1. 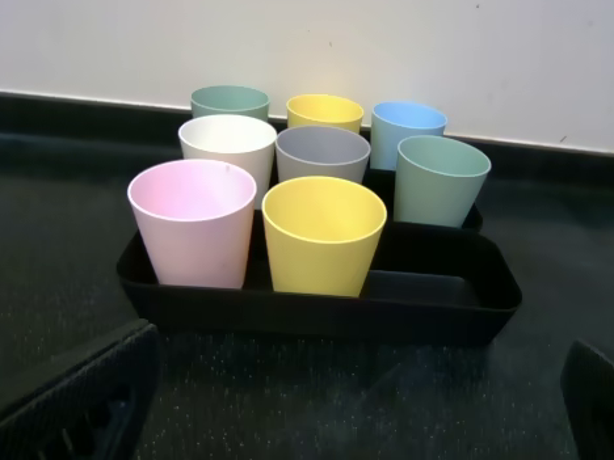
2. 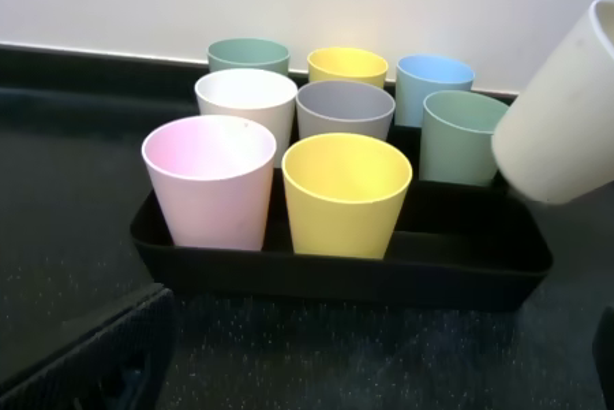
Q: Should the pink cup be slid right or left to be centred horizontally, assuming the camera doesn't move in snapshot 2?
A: right
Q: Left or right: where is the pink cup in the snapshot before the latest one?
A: left
